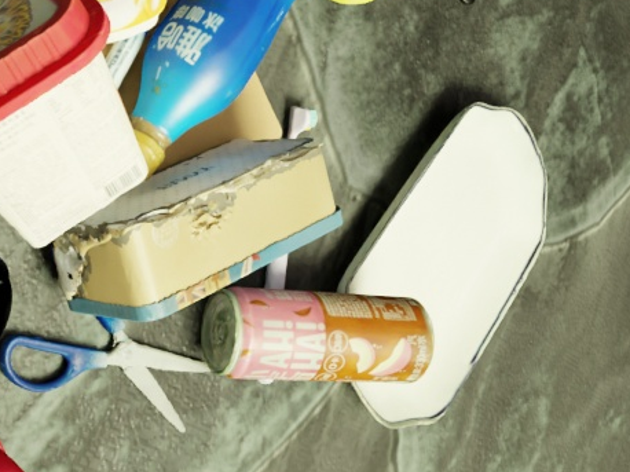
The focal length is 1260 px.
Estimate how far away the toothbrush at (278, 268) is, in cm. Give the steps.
Edge pixels: (304, 107), (264, 383)
Actual size parallel to the image plane ≈ 19.0 cm
Size in pixels = √((304 − 264)² + (383 − 107)²) = 279 px
Distance from the camera = focal length × actual size ÷ size in pixels = 1260 × 19.0 ÷ 279 = 85.8 cm
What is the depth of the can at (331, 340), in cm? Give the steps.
Edge pixels: (200, 331), (432, 345)
Actual size parallel to the image plane ≈ 15.2 cm
Size in pixels = √((432 − 200)² + (345 − 331)²) = 232 px
Distance from the camera = focal length × actual size ÷ size in pixels = 1260 × 15.2 ÷ 232 = 82.6 cm
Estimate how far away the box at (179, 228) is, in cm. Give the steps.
Edge pixels: (62, 294), (323, 159)
Actual size parallel to the image plane ≈ 17.5 cm
Size in pixels = √((323 − 62)² + (294 − 159)²) = 294 px
Distance from the camera = focal length × actual size ÷ size in pixels = 1260 × 17.5 ÷ 294 = 75.0 cm
